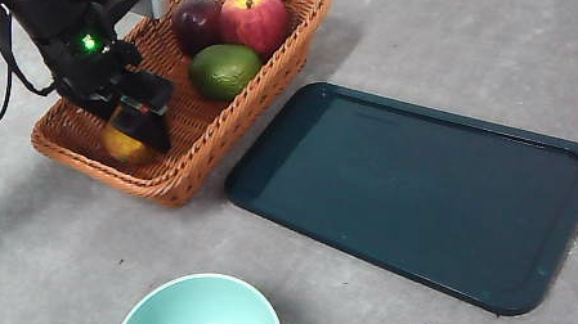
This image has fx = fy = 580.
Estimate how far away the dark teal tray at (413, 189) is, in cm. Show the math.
Real size: about 26.9 cm
Edge pixels: (271, 120), (572, 242)
Size in the image = sqrt((572 - 271)^2 + (242 - 120)^2) = 325 px
Depth = focal length * real size / size in the image = 580 * 26.9 / 325 = 48.0 cm
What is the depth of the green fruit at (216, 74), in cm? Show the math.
Real size: about 6.2 cm
Edge pixels: (199, 93), (243, 46)
Size in the image = sqrt((243 - 199)^2 + (93 - 46)^2) = 64 px
Depth = focal length * real size / size in the image = 580 * 6.2 / 64 = 56.2 cm
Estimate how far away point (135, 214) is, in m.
0.548
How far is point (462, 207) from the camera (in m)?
0.447
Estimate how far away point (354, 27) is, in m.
0.623
